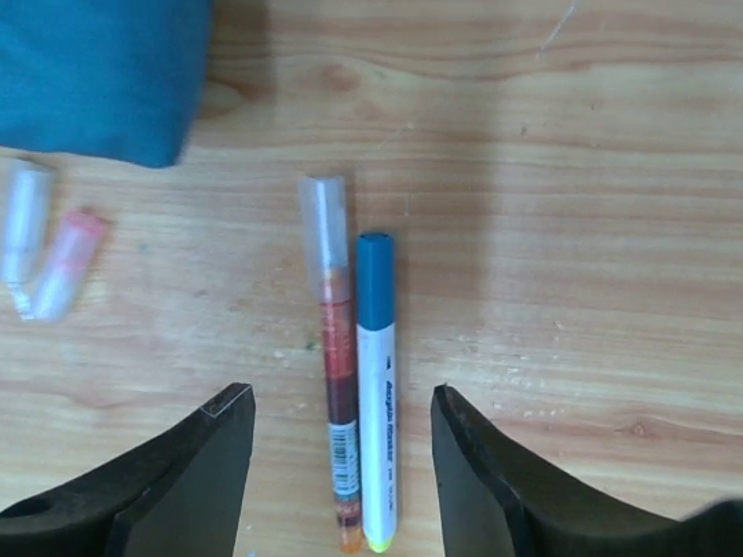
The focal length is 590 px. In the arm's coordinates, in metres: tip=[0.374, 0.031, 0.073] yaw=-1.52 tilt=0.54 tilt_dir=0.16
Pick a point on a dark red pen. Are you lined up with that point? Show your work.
Dark red pen: pixel (337, 381)
Where the gripper would land: (358, 332)
Gap right in the picture ~ -0.007 m
Gap up in the picture ~ -0.020 m
Picture right, in the arm's axes = (cos(yaw), sin(yaw)) = (cos(-1.52), sin(-1.52)) = (0.051, -0.999)
Picture up, in the arm's axes = (-sin(yaw), cos(yaw)) = (0.999, 0.051)
Move = gap right * picture right + gap up * picture up = -0.007 * (0.051, -0.999) + (-0.020) * (0.999, 0.051) = (-0.020, 0.006) m
New position = tip + move = (0.374, 0.031) + (-0.020, 0.006) = (0.354, 0.037) m
Length of the move = sqrt((-0.020)**2 + 0.006**2) = 0.021 m
Lined up (within 0.02 m)? 0.021 >= 0.02, so no
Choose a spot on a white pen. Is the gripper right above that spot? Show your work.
White pen: pixel (379, 409)
Where the gripper would land: (358, 332)
Gap right in the picture ~ 0.008 m
Gap up in the picture ~ -0.027 m
Picture right, in the arm's axes = (cos(yaw), sin(yaw)) = (cos(-1.52), sin(-1.52)) = (0.051, -0.999)
Picture up, in the arm's axes = (-sin(yaw), cos(yaw)) = (0.999, 0.051)
Move = gap right * picture right + gap up * picture up = 0.008 * (0.051, -0.999) + (-0.027) * (0.999, 0.051) = (-0.027, -0.009) m
New position = tip + move = (0.374, 0.031) + (-0.027, -0.009) = (0.347, 0.022) m
Length of the move = sqrt((-0.027)**2 + (-0.009)**2) = 0.028 m
Lined up (within 0.02 m)? 0.028 >= 0.02, so no
